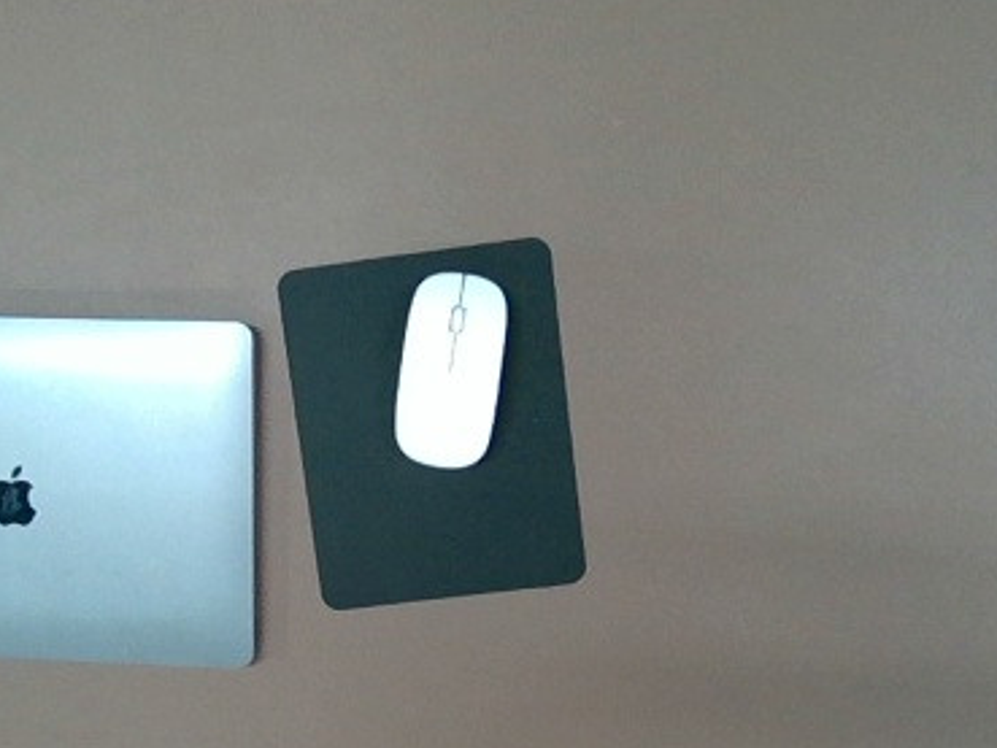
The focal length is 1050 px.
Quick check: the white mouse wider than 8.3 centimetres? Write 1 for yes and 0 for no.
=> 0
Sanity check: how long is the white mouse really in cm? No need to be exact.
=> 11 centimetres
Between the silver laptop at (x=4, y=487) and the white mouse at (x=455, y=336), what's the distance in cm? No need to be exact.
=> 29 centimetres
